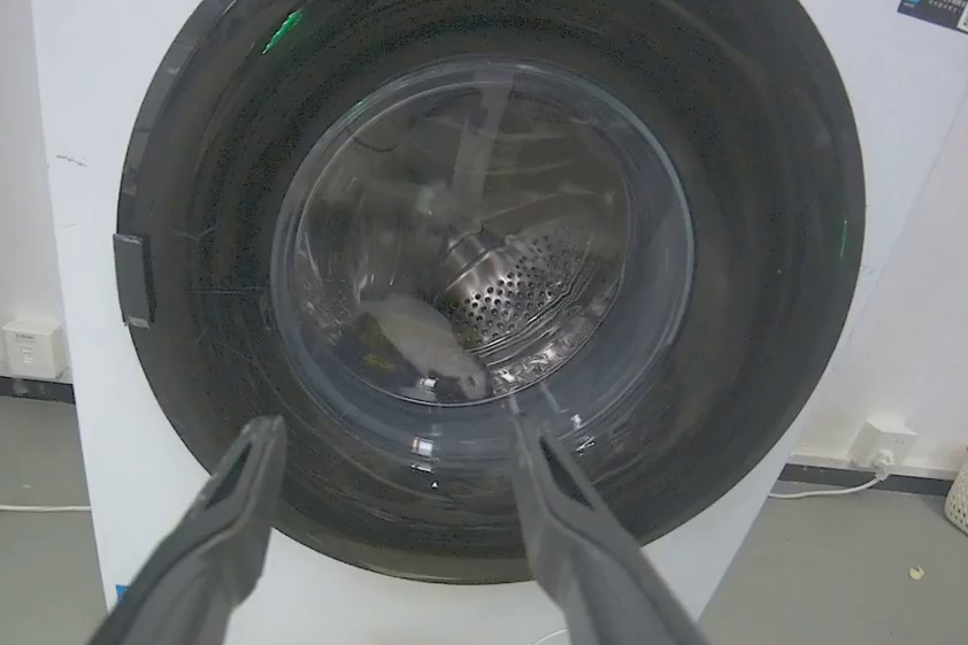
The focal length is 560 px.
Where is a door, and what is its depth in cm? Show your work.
Pixel: (775, 225)
Edges: (141, 290), (853, 290)
Size in the image = 853 - 141 = 712 px
Actual size ≈ 47.2 cm
Depth = focal length · actual size / size in the image = 560 · 47.2 / 712 = 37.1 cm
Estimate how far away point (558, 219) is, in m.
0.426
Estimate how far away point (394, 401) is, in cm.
50.3
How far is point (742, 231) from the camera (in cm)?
37.0
